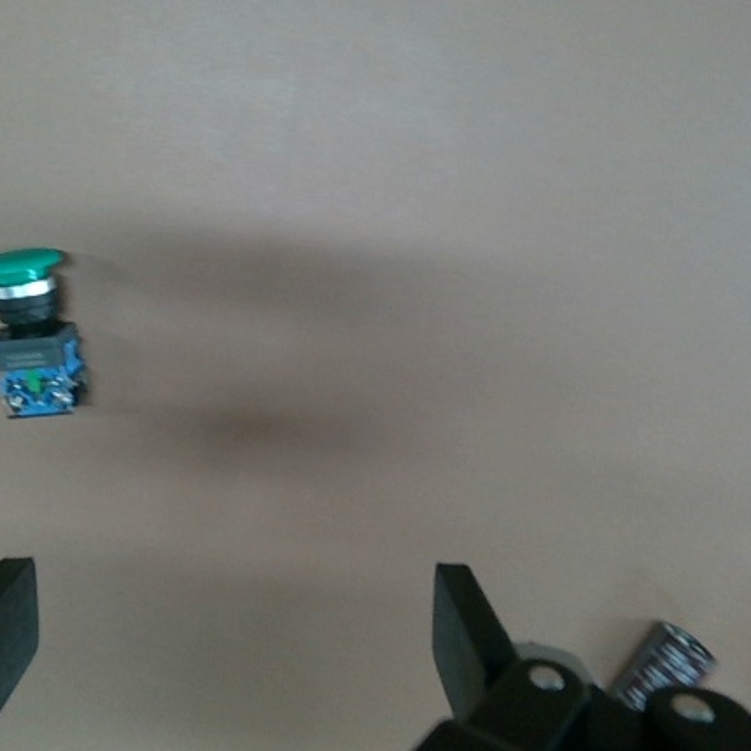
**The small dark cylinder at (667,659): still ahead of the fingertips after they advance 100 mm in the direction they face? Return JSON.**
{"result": true}

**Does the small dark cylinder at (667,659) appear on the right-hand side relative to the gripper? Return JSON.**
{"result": true}

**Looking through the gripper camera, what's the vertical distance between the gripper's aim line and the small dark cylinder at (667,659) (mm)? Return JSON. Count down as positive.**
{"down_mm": 145}

